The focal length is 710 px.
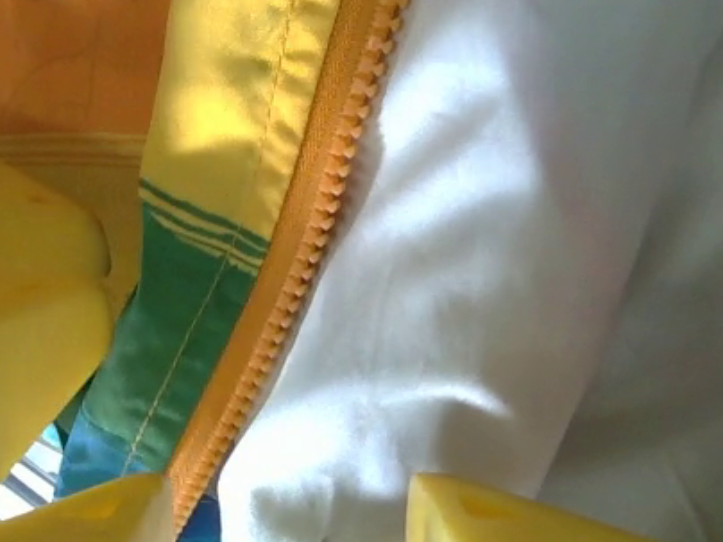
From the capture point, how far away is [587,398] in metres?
0.14

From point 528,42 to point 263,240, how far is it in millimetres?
53

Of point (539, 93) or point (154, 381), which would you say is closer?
point (539, 93)

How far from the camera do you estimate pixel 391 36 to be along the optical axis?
0.340 ft

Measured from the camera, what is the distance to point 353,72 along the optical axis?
10.7 centimetres

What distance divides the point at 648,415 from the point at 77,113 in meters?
0.14

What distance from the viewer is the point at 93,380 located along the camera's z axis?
0.14 metres

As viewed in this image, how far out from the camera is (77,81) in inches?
6.58

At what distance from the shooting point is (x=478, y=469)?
12.3 centimetres

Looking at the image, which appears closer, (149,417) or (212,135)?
(212,135)

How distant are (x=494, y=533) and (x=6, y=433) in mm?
78

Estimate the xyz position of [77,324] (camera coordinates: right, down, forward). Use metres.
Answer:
(-0.049, 0.009, 0.117)

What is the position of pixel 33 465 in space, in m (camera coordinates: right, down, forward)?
(-0.123, 0.074, 0.255)

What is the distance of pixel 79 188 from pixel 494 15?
118mm

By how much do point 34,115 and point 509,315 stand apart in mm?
131

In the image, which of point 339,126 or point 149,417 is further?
point 149,417

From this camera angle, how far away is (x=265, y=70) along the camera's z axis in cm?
11.1

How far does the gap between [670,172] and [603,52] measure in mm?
31

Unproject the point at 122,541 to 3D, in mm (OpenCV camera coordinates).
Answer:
(-24, 27, 70)

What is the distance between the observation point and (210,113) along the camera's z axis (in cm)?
11.6

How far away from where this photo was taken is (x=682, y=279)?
128 millimetres
